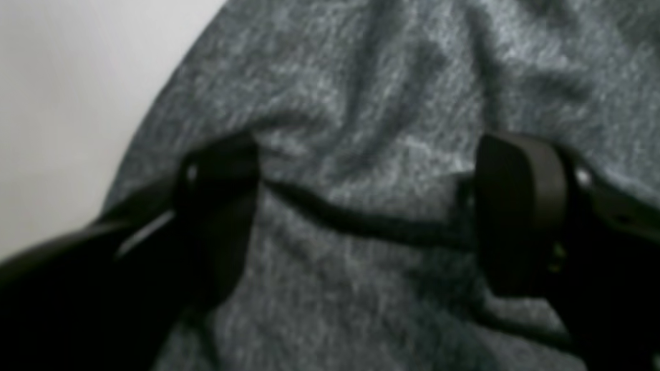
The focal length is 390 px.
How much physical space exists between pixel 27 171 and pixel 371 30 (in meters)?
0.106

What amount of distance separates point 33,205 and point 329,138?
0.262ft

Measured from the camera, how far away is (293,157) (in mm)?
118

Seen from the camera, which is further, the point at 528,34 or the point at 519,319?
the point at 528,34

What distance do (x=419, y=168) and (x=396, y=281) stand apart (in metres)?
0.035

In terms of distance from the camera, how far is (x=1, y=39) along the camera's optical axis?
11.3cm

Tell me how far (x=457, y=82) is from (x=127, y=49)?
10.2 centimetres

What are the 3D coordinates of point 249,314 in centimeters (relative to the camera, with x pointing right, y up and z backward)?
(-1.9, -3.1, -9.8)

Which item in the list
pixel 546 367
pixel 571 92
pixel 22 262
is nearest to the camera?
pixel 22 262

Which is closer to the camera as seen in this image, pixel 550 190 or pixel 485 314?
pixel 550 190

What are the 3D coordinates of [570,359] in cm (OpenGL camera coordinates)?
(7.0, -5.1, -10.7)

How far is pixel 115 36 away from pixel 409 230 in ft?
0.330

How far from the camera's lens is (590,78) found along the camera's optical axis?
0.135 m

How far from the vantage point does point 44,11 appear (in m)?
0.115

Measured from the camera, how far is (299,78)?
121mm

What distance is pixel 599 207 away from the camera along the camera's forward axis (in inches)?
2.57

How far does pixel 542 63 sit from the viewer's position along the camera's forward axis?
0.130 metres

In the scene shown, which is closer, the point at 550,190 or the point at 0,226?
the point at 550,190

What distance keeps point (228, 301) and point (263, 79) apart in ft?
0.211

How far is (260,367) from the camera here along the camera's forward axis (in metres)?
0.095

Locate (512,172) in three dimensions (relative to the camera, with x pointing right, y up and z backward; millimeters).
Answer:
(40, 3, -80)

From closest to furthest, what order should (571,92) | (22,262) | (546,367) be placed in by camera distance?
(22,262) < (546,367) < (571,92)

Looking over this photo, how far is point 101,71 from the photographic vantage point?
115 mm
